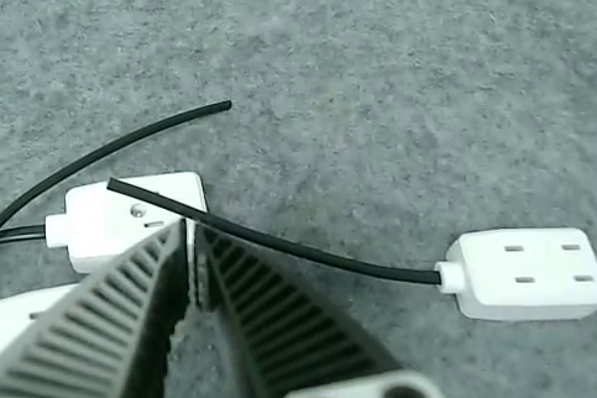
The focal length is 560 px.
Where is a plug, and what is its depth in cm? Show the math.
Location: (511, 275)
Endpoints: (522, 228), (524, 319)
Apparent size = sqrt((524 - 522)^2 + (319 - 228)^2) = 91 px
Real size: about 3.1 cm
Distance from the camera = focal length * real size / apparent size = 560 * 3.1 / 91 = 19.1 cm
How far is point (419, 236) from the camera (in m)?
0.213
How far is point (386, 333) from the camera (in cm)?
18.8
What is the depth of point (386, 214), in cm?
21.6
